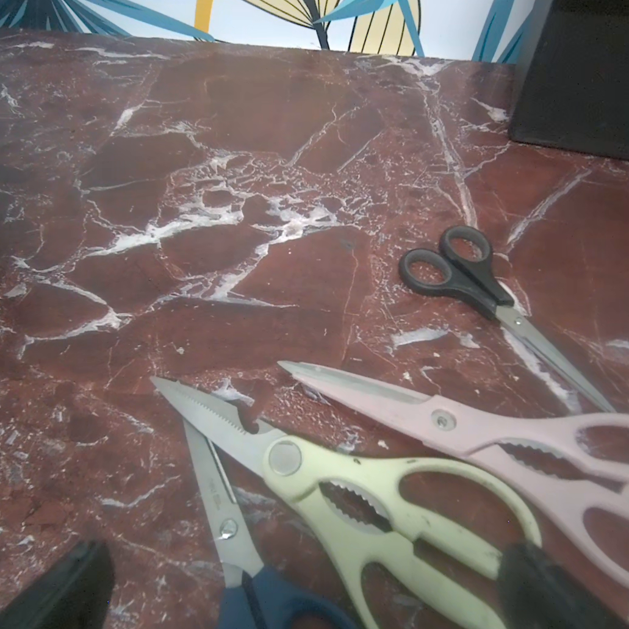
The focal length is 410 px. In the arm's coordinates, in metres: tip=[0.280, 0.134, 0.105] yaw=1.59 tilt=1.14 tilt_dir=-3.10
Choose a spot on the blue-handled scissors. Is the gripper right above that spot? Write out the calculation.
Blue-handled scissors: at (260, 607)
Spot straight below the gripper: (309, 611)
Offset right in the image ≈ -0.019 m
Offset up in the image ≈ 0.000 m
Image right, in the arm's axes = (cos(yaw), sin(yaw)) = (cos(1.59), sin(1.59)) = (-0.019, 1.000)
Image up, in the arm's axes = (-sin(yaw), cos(yaw)) = (-1.000, -0.019)
Move = offset right · image right + offset up · image up = -0.019 · (-0.019, 1.000) + 0.000 · (-1.000, -0.019) = (0.000, -0.019) m
New position = tip + move = (0.280, 0.134) + (0.000, -0.019) = (0.280, 0.115) m
Distance to move = √(0.000² + (-0.019)²) = 0.019 m
Lined up (within 0.02 m)? 0.019 < 0.02, so yes
